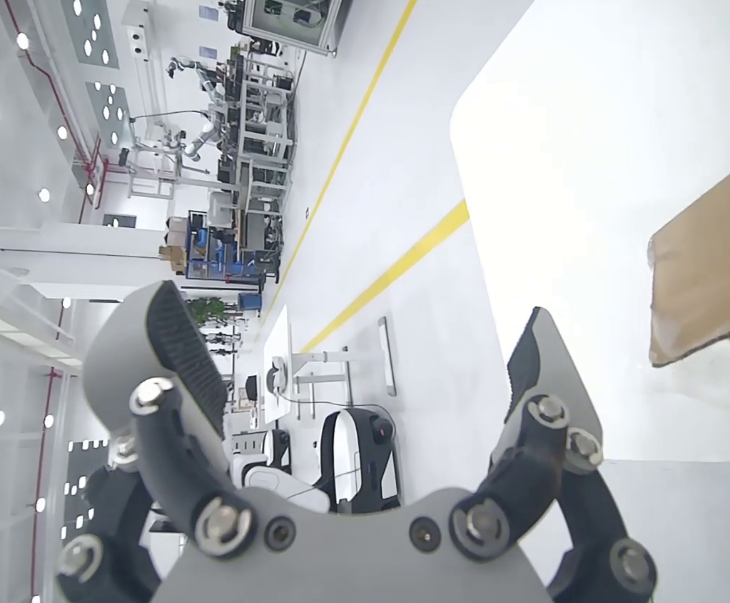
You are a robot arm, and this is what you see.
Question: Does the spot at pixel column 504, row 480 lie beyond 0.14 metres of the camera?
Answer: nope

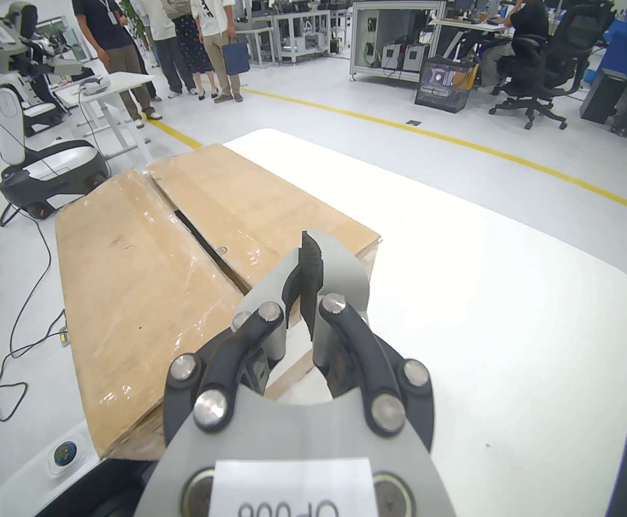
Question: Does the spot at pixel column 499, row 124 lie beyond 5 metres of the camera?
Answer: nope

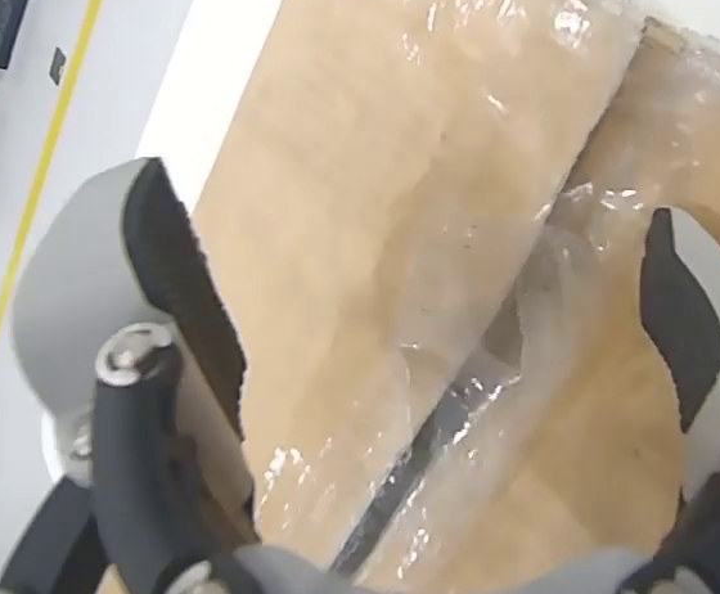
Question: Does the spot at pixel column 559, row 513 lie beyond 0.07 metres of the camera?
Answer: yep

